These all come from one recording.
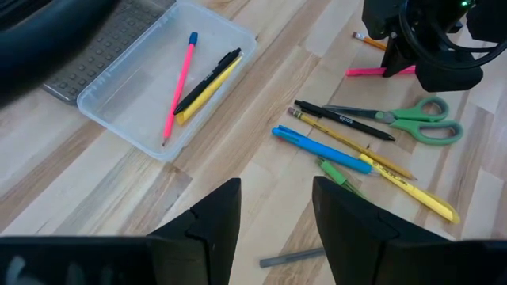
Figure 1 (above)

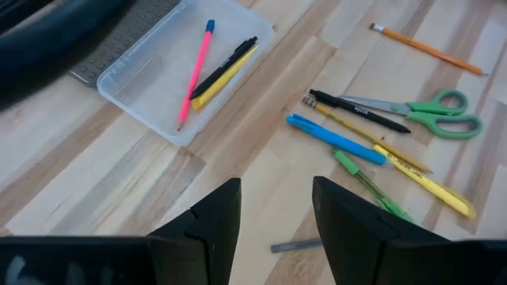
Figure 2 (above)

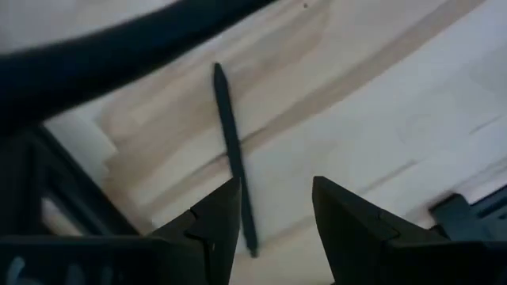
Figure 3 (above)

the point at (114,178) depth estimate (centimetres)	19
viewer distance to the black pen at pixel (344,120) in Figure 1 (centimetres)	35
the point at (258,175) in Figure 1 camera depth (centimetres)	32
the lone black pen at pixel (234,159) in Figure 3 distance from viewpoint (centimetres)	19
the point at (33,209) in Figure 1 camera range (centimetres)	28
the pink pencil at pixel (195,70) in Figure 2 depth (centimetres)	35
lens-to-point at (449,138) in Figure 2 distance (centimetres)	35
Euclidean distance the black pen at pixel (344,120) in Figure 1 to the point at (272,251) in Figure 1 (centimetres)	20
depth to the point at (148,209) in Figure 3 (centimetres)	20
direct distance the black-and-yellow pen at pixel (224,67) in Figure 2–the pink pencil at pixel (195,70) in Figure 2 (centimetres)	4
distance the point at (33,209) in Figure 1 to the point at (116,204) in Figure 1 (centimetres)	9
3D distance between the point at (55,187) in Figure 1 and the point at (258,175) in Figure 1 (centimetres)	24
